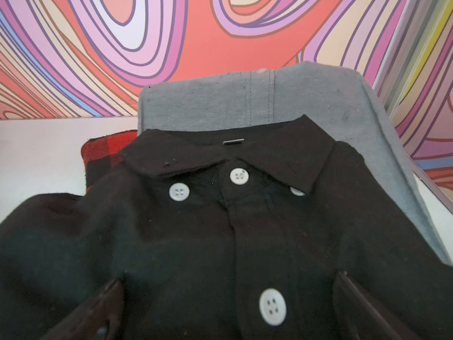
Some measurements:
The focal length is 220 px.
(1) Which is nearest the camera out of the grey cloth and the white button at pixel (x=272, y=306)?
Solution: The white button is closer to the camera.
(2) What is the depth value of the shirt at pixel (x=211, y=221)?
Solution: Estimated at 12.2 centimetres.
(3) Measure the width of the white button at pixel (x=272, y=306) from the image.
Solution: Something like 1.1 centimetres.
